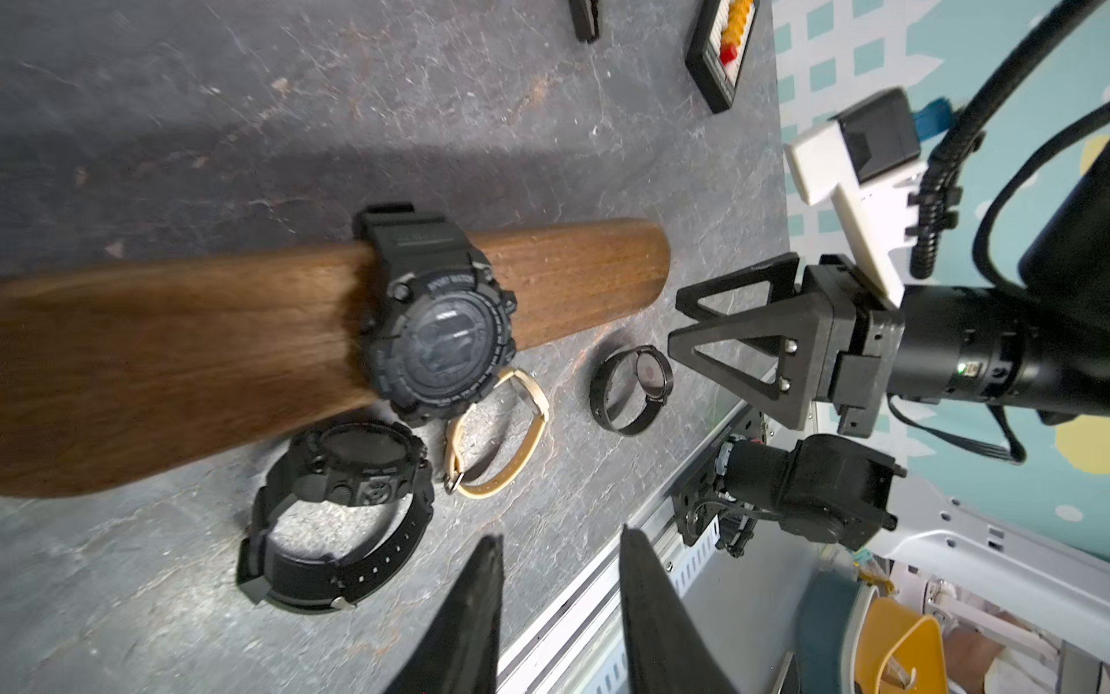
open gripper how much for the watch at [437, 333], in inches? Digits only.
1.8
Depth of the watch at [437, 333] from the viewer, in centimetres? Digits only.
12.0
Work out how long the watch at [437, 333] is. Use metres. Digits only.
0.066
